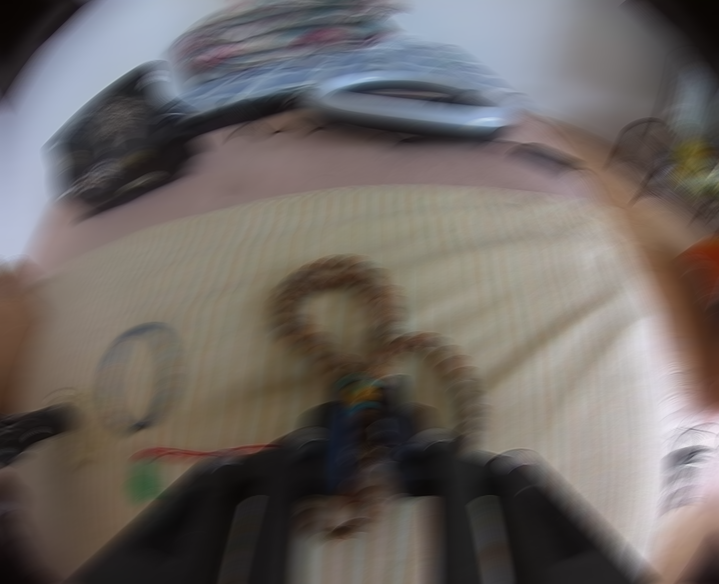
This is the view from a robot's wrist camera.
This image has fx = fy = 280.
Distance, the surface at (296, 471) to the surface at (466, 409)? 8.4 cm
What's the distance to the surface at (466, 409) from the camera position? 11.5 cm
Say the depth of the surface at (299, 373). 12.7 cm
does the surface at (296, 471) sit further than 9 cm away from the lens no
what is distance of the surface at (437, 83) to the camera 30.8 cm
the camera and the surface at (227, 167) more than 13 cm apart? yes
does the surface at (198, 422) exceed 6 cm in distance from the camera yes
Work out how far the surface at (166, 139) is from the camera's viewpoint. 19.2 cm
